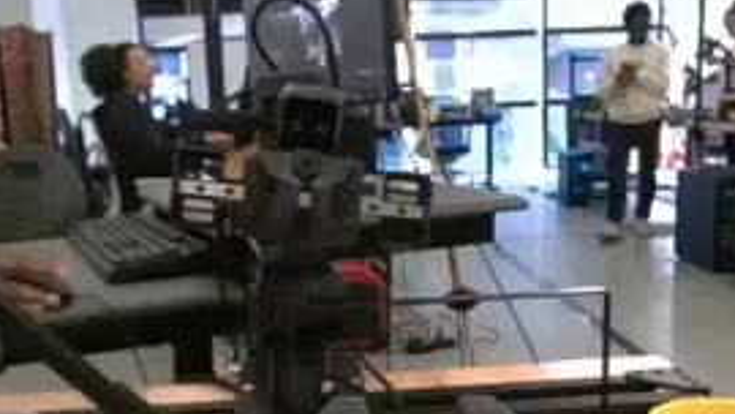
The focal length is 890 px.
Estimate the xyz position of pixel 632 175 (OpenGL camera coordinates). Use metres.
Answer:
(1.731, 0.195, -5.858)

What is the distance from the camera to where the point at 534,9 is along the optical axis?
581.6 cm

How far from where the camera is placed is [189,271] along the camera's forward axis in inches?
47.41

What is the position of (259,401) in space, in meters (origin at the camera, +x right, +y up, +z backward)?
(-0.101, -0.183, -0.814)

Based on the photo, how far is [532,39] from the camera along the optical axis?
19.176 feet

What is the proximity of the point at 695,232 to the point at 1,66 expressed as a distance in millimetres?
4029

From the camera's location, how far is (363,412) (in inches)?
3.90

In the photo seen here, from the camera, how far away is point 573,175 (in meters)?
5.936

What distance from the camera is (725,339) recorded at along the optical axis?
377.5cm

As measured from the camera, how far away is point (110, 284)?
1.163 metres

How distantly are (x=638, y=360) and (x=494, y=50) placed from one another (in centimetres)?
505.2

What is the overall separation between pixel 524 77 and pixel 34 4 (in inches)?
122.41

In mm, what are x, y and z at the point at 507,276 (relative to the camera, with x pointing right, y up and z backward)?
(774, -392, -4913)

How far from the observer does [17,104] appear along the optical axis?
16.093ft

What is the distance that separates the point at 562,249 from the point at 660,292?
38.12 inches

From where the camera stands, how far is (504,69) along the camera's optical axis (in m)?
5.865

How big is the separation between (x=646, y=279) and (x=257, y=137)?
4552 millimetres
